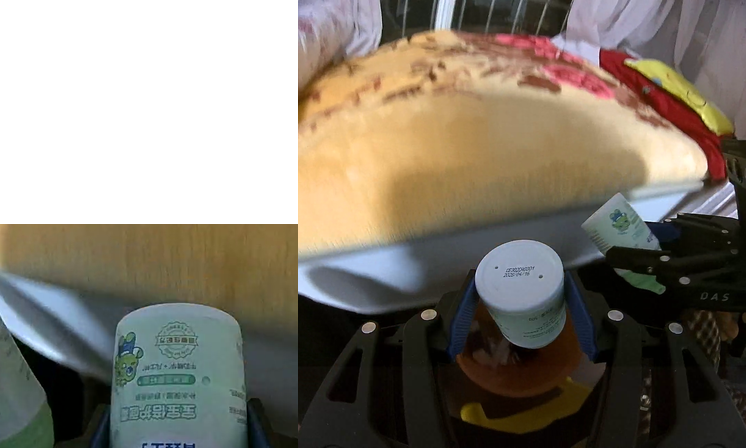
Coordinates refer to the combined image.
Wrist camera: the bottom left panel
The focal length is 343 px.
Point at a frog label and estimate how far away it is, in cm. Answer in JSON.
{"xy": [177, 387], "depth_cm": 9.6}
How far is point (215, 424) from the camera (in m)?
0.09
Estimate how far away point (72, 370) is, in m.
0.60
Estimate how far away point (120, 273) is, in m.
0.18
